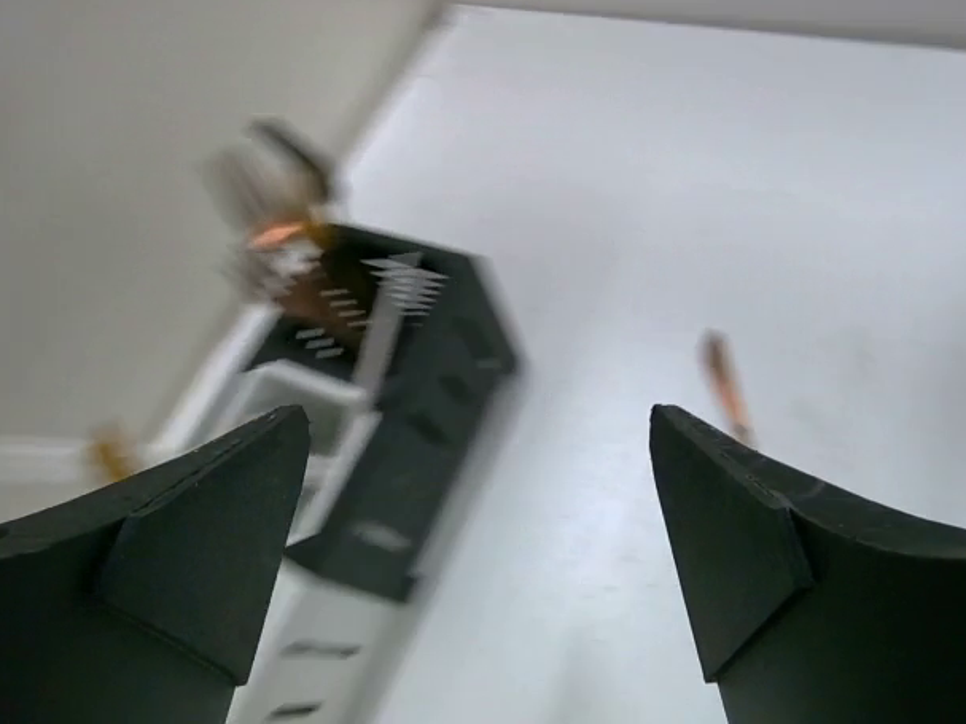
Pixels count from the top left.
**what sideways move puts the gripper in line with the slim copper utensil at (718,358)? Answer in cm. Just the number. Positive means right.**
15.7

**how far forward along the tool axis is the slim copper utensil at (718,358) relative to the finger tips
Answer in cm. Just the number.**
18.1

